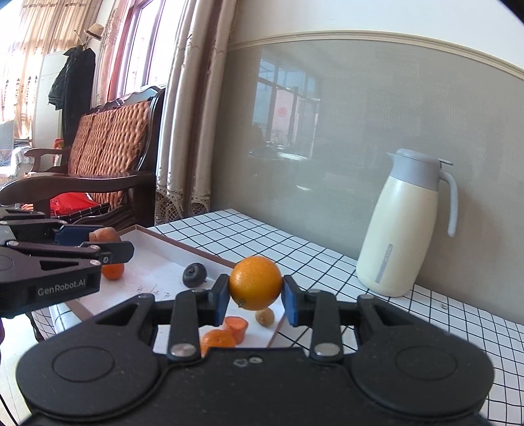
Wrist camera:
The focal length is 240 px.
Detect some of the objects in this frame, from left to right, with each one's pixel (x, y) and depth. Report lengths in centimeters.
- red plastic bag: [65, 203]; 83.9 cm
- black jacket: [70, 92]; 145.2 cm
- black round object: [85, 364]; 4.1 cm
- brown wooden sofa: [111, 158]; 96.0 cm
- white shallow box: [157, 266]; 40.7 cm
- beige curtain: [188, 127]; 69.5 cm
- black round object: [195, 274]; 36.9 cm
- orange carrot piece: [237, 326]; 27.9 cm
- cream thermos jug: [400, 231]; 37.4 cm

